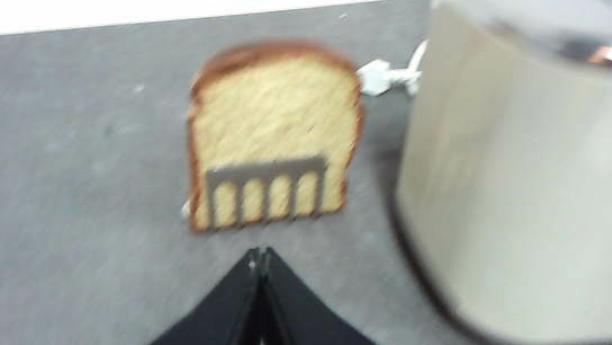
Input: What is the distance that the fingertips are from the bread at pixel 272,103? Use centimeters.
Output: 18 centimeters.
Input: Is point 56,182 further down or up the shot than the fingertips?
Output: Up.
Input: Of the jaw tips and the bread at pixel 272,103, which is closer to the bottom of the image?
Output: The jaw tips.
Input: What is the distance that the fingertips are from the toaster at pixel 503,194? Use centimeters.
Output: 15 centimeters.
